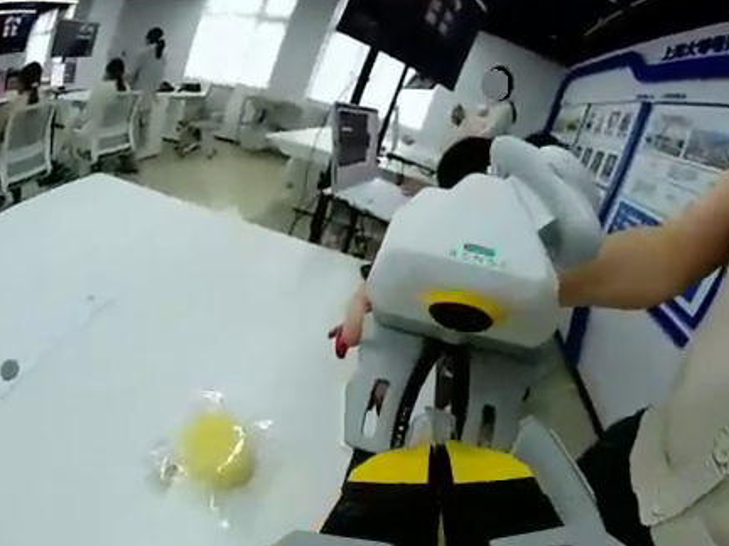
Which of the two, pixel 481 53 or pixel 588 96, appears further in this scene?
pixel 481 53

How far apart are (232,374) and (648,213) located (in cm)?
216.1

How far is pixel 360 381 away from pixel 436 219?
0.263 feet

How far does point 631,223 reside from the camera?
5.641 feet

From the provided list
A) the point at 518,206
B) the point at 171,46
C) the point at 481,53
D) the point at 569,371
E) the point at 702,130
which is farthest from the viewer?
the point at 171,46

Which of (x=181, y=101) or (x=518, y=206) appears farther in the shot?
(x=181, y=101)

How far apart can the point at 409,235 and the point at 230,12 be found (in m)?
5.982

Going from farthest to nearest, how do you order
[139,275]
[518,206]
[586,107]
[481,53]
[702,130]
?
1. [481,53]
2. [586,107]
3. [702,130]
4. [139,275]
5. [518,206]

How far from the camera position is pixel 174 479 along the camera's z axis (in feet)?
0.979

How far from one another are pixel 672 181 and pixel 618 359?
1.077m

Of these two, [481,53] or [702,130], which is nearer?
[702,130]

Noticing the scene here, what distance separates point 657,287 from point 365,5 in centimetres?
77.4

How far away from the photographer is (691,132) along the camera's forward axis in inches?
48.05

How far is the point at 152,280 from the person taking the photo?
58.4 cm

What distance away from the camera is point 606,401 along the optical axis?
1558 mm

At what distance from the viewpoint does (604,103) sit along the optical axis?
238.8cm

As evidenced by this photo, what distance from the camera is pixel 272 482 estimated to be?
0.336 meters

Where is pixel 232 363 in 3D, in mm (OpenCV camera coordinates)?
(-195, 126, 479)

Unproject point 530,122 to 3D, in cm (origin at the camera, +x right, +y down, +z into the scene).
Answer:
(210.6, -203.1, 404.2)

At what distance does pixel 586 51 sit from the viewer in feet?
9.848

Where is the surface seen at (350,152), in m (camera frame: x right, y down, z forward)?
(-0.050, -0.341, 0.979)

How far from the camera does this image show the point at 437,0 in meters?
0.767

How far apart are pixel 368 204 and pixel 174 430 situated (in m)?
0.725
